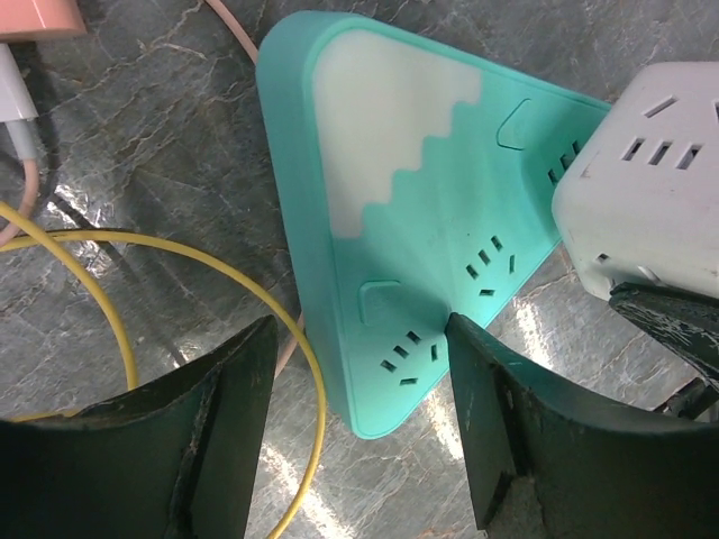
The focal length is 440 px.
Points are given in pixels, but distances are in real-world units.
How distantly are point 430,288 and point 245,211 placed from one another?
66 millimetres

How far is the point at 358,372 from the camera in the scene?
0.450 ft

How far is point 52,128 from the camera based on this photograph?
11.9 centimetres

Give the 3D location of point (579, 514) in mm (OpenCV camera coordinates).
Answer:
(31, 35, 62)

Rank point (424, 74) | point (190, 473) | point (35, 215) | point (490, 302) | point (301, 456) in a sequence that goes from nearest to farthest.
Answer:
point (190, 473) < point (424, 74) < point (35, 215) < point (490, 302) < point (301, 456)

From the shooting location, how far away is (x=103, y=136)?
12.4cm

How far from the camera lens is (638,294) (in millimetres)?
115

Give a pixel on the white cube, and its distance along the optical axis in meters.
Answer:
[652, 146], 0.108 meters

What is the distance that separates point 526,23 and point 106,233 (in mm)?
163

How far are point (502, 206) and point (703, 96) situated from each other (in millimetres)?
55

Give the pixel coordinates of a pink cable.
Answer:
(242,34)

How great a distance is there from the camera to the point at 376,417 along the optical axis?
15.0 cm

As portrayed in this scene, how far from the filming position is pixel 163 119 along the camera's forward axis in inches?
5.06

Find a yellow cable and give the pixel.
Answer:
[235, 272]

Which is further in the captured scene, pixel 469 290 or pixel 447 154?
pixel 469 290

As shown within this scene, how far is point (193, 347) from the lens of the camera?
0.15 metres

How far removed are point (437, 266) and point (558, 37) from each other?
111mm

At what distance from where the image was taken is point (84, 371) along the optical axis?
143mm

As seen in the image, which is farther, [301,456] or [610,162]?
[301,456]

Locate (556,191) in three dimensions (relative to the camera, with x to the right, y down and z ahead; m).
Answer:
(0.052, -0.022, 0.120)
